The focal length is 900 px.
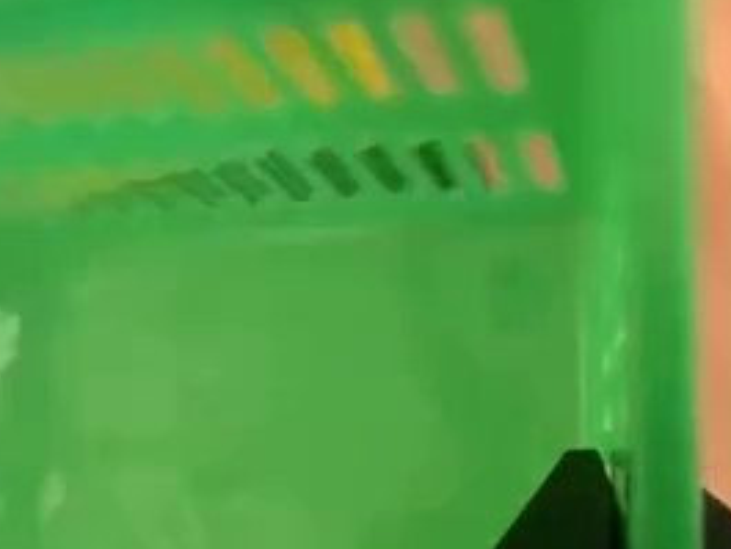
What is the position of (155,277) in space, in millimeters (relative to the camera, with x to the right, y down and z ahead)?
(-46, 1, 215)

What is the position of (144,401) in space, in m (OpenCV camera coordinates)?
(-0.048, 0.029, 0.209)

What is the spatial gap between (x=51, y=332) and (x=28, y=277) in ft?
0.049

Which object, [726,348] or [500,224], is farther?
[726,348]

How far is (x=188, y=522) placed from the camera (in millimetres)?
199

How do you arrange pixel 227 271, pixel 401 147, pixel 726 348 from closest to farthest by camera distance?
pixel 401 147 < pixel 227 271 < pixel 726 348

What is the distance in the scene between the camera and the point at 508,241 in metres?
0.190

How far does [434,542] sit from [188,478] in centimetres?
5.7

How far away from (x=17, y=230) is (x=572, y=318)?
13.3 centimetres

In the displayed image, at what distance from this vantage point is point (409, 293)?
0.194 metres

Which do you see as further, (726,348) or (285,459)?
(726,348)

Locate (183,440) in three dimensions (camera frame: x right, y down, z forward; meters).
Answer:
(-0.039, 0.037, 0.204)

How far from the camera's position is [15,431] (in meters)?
0.218

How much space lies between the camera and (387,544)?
0.599ft

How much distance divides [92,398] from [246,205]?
57mm

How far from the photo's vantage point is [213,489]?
0.652 ft

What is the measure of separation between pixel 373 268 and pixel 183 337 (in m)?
0.046

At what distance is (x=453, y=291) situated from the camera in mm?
191

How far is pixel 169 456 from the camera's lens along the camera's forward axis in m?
0.204

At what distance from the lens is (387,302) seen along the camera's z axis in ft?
0.640

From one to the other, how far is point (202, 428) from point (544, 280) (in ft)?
0.269

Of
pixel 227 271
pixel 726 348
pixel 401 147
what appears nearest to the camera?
pixel 401 147
